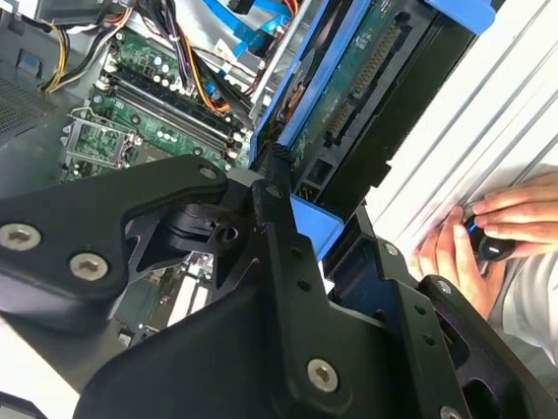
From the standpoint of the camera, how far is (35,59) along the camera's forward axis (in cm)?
40.7

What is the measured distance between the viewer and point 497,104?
429mm

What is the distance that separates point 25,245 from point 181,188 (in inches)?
1.62

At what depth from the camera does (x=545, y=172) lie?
467 mm

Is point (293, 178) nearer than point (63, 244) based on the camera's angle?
No

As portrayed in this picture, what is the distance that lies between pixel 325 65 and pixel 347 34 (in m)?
0.01

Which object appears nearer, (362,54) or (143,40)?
(362,54)

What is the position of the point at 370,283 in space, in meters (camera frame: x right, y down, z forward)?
(0.027, 0.022, 0.116)

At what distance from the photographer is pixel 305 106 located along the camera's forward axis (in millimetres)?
145

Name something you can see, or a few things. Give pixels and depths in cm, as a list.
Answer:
- blue carrier [311,227]: 12.7 cm

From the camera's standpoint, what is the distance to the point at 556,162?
461 mm

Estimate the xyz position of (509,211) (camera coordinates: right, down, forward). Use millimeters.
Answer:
(260, 2, 434)

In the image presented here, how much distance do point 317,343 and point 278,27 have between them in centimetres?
31.5

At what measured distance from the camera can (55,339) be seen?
0.06 meters

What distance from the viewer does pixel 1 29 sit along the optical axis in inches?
15.54

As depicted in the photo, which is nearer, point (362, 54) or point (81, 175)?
point (362, 54)

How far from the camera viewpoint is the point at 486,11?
3.88 inches

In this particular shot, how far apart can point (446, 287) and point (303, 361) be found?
0.07 metres
